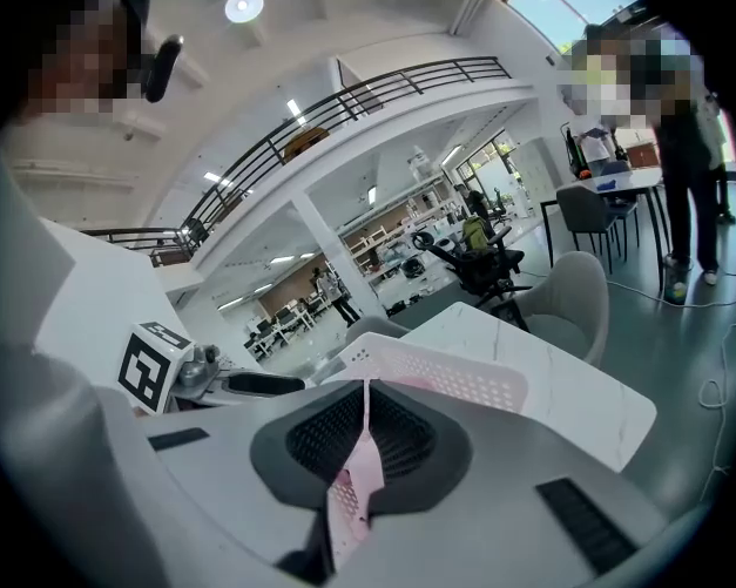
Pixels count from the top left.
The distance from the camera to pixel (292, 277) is 6.0 meters.
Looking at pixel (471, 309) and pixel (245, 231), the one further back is pixel (245, 231).
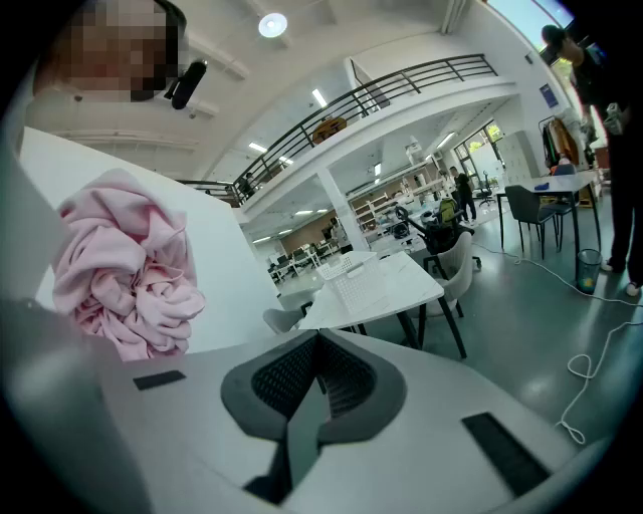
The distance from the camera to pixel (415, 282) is 0.6 meters.
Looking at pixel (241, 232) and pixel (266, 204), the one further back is pixel (266, 204).
